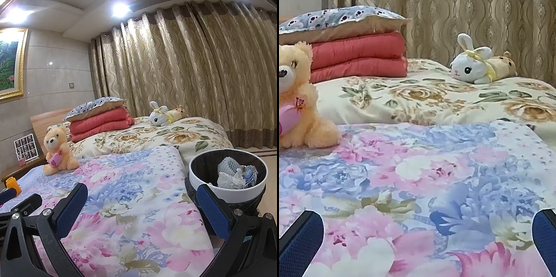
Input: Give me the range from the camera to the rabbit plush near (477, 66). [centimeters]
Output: 94.4
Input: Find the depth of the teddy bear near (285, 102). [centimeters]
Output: 42.0
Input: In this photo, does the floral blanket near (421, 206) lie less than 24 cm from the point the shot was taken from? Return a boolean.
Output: False
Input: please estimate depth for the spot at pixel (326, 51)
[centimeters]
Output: 95.3
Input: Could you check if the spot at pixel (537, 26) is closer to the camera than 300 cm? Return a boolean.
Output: True
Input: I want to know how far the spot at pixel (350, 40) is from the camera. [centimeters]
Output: 97.6
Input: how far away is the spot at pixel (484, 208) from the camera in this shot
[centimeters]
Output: 28.7
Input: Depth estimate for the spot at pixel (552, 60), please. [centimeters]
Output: 149.7
